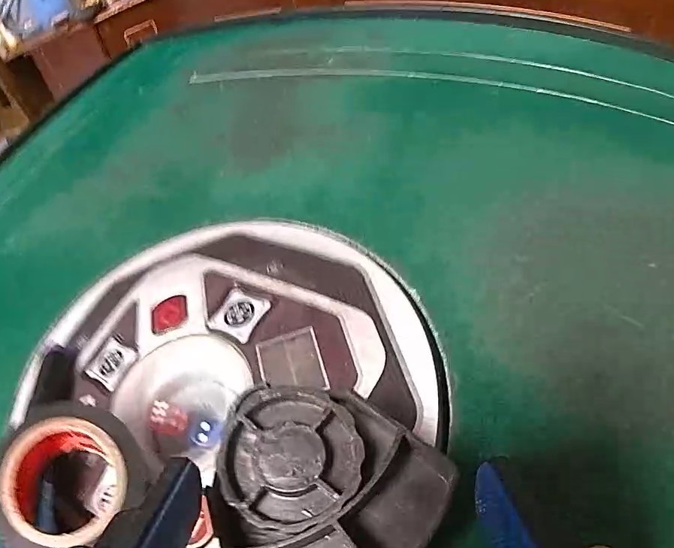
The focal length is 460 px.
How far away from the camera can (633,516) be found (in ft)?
0.345

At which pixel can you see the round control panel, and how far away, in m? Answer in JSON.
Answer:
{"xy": [267, 301], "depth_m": 0.188}

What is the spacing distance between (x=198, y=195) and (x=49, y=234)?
117 mm

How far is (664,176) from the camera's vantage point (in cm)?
20.1

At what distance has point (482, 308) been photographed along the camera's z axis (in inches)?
6.55

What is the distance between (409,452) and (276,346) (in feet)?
0.275

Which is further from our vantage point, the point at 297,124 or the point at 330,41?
the point at 330,41

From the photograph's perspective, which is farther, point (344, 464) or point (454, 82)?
point (454, 82)

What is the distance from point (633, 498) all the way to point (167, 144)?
33.0 centimetres

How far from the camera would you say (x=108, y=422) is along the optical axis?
146mm

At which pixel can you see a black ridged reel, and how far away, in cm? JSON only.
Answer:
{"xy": [335, 497], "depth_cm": 8.9}

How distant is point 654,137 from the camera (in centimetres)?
22.4

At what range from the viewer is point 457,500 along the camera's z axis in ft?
0.402

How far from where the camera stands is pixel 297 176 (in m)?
0.243

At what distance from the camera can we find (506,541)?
3.21 inches

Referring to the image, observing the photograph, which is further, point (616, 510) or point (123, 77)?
point (123, 77)

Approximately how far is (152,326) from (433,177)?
0.492ft

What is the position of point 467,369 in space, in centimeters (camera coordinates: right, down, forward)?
(4.5, 3.2, 15.1)

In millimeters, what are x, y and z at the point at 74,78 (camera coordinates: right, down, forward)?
(-897, -712, 1319)
